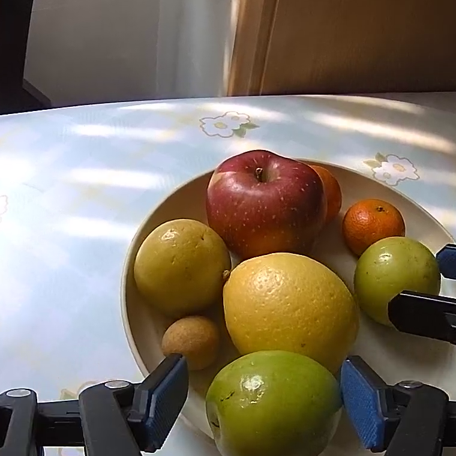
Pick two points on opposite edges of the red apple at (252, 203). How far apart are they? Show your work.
True size ≈ 6.0 cm
Edges: (206, 208), (325, 197)
Apparent size = √((325 − 206)² + (208 − 197)²) = 120 px
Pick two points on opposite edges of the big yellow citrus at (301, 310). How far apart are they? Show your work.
True size ≈ 5.9 cm
Edges: (223, 294), (358, 323)
Apparent size = √((358 − 223)² + (323 − 294)²) = 138 px
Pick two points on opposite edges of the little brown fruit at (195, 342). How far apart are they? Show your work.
True size ≈ 2.6 cm
Edges: (164, 333), (219, 349)
Apparent size = √((219 − 164)² + (349 − 333)²) = 57 px
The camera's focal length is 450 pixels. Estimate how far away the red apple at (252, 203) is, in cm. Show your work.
Depth = focal length × true size / apparent size = 450 × 6.0 / 120 = 22.5 cm
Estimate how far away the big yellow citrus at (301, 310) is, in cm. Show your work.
Depth = focal length × true size / apparent size = 450 × 5.9 / 138 = 19.2 cm
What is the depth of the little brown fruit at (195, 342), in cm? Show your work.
Depth = focal length × true size / apparent size = 450 × 2.6 / 57 = 20.5 cm
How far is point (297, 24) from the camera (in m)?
0.378
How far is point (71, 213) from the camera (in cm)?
26.3
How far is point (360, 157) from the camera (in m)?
0.349
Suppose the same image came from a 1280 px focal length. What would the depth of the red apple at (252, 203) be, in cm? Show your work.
Depth = focal length × true size / apparent size = 1280 × 6.0 / 120 = 64.0 cm
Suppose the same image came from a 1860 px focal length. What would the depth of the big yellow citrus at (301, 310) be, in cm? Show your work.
Depth = focal length × true size / apparent size = 1860 × 5.9 / 138 = 79.5 cm
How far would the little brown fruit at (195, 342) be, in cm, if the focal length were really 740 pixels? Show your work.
Depth = focal length × true size / apparent size = 740 × 2.6 / 57 = 33.8 cm
